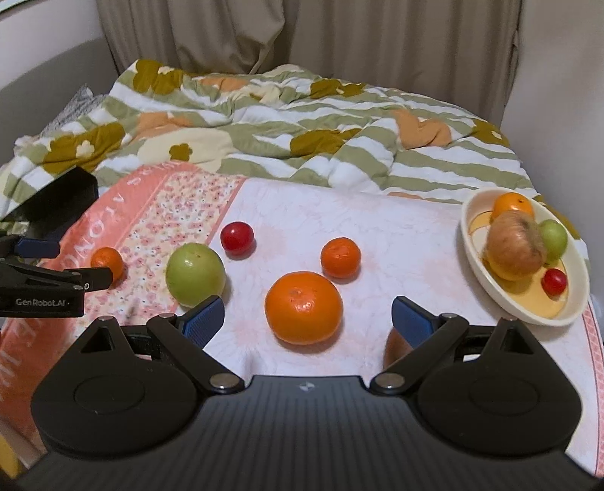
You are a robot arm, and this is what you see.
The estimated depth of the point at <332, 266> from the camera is 24.2 cm.
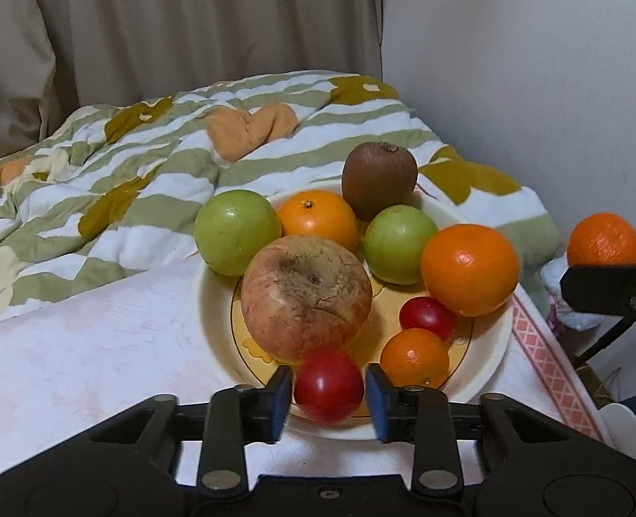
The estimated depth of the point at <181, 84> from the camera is 117.2 cm.
